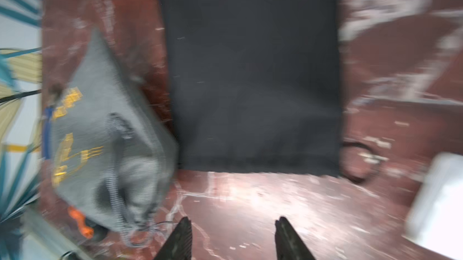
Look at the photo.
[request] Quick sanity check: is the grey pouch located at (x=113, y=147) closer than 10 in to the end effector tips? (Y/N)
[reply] Y.
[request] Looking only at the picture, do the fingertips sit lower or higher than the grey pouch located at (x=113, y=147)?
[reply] Lower.
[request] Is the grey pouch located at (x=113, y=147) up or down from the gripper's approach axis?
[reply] Down.
